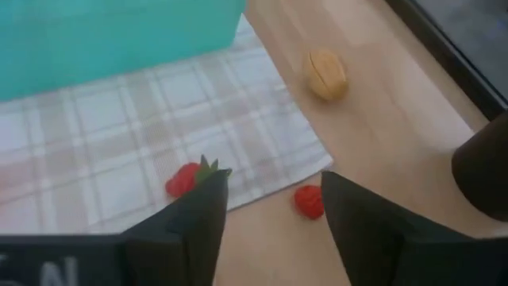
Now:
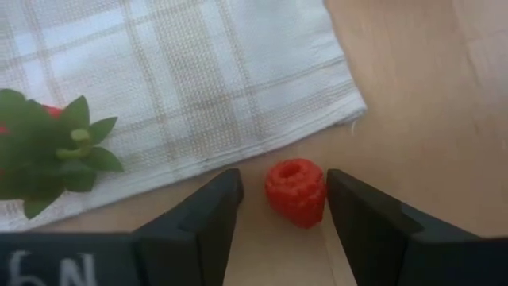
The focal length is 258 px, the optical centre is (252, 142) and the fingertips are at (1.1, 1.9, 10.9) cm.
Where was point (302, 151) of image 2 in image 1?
[307, 183]
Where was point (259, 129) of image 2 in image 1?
[286, 173]
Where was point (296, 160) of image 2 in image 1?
[306, 185]
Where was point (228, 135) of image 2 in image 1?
[272, 177]
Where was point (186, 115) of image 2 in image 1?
[253, 169]
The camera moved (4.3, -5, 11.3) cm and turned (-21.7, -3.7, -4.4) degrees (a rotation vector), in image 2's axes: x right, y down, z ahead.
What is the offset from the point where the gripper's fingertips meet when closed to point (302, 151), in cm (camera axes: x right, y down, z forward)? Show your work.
Match in image 1: (307, 183)
Lens distortion: small
Without the rotation = (307, 183) rotated by (21.7, 3.7, 4.4) degrees = (326, 89)
Parallax in y = 89 - 151 = -62 px
Pixels from centre = 89 - 142 = -53 px
Depth = (focal length × move down - pixels from centre × move ahead) / parallax = (258 × (-5) - (-53) × 11.3) / (-62) = (-1290 - (-598.9)) / (-62) = -691.1 / (-62) = 11.1 cm
Right of the camera = (x - centre x) × depth / focal length = (302 - 252) × 11.1 / 258 = 2.2 cm
Down from the camera = (y - centre y) × depth / focal length = (151 - 142) × 11.1 / 258 = 0.4 cm
From the fingertips = (right, down, depth) - fingertips = (2.2, 0.4, 11.1) - (1.1, 1.9, 10.9) = (1.1, -1.5, 0.2) cm
If I closed now, would that point be between the fingertips? maybe
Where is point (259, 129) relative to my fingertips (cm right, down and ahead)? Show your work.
Match in image 1: (286, 173)
Lens distortion: small
Without the rotation = (286, 173) rotated by (21.7, 3.7, 4.4) degrees = (306, 77)
Parallax in y = 77 - 129 = -52 px
Pixels from centre = 77 - 142 = -65 px
Depth = (focal length × move down - pixels from centre × move ahead) / parallax = (258 × (-5) - (-65) × 11.3) / (-52) = (-1290 - (-734.5)) / (-52) = -555.5 / (-52) = 10.7 cm
Right of the camera = (x - centre x) × depth / focal length = (259 - 252) × 10.7 / 258 = 0.3 cm
Down from the camera = (y - centre y) × depth / focal length = (129 - 142) × 10.7 / 258 = -0.5 cm
From the fingertips = (right, down, depth) - fingertips = (0.3, -0.5, 10.7) - (1.1, 1.9, 10.9) = (-0.8, -2.4, -0.2) cm
If I closed now, would that point be between the fingertips? no
